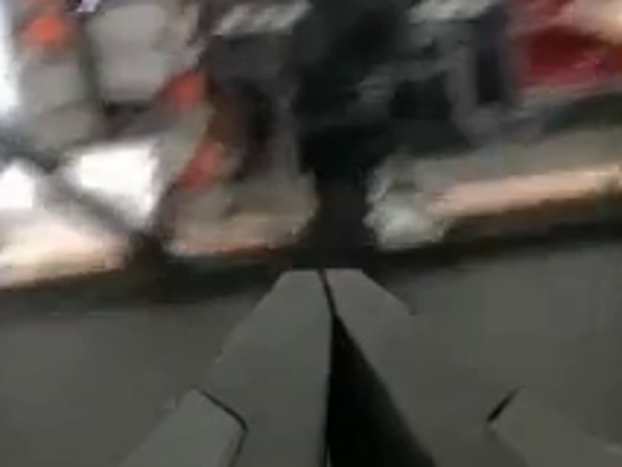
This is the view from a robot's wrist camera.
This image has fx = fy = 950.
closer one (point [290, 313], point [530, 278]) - Point [290, 313]
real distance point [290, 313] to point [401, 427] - 21 mm
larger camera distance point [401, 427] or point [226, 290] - Point [226, 290]
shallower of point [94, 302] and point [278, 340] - Point [278, 340]
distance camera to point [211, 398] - 74 mm
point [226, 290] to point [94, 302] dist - 121 mm
